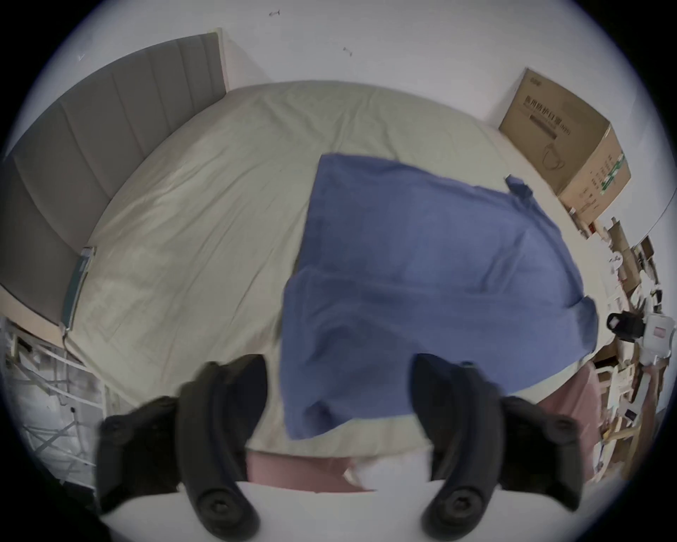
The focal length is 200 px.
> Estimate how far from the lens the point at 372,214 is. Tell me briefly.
From the lens, the point at 372,214 is about 24.8 cm away.
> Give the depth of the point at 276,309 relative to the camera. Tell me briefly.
The distance between the lens and the point at 276,309 is 19.0 cm.
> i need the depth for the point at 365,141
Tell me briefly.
Seen from the camera, the point at 365,141 lies at a depth of 34.4 cm.
